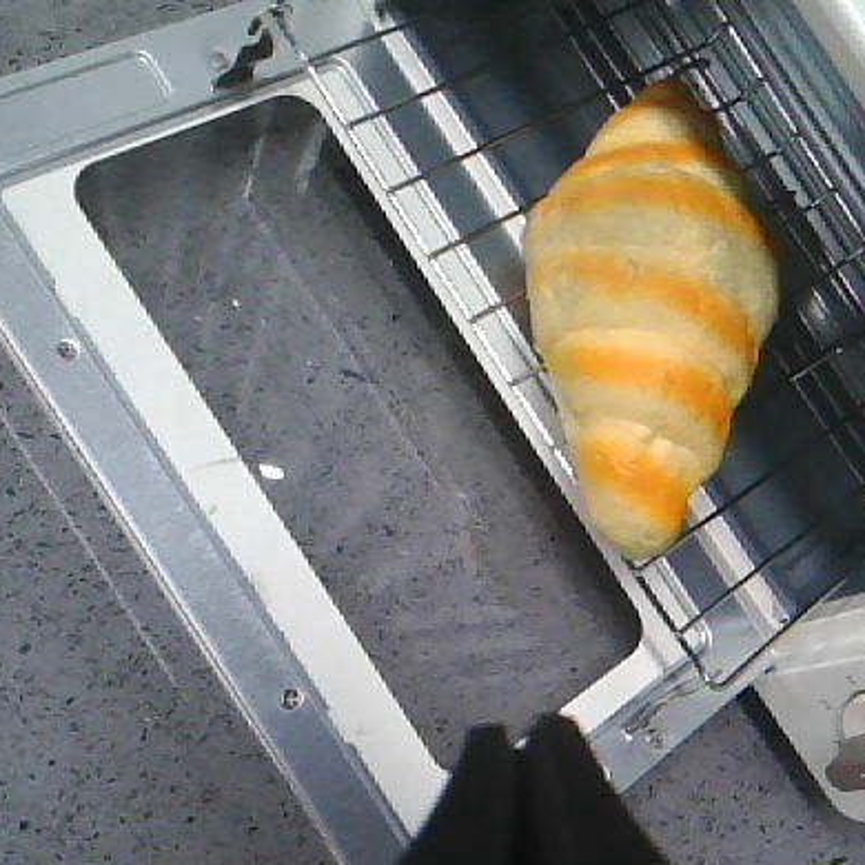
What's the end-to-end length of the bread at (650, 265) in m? 0.115
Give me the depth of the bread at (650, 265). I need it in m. 0.310
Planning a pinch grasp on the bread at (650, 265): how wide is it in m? 0.072
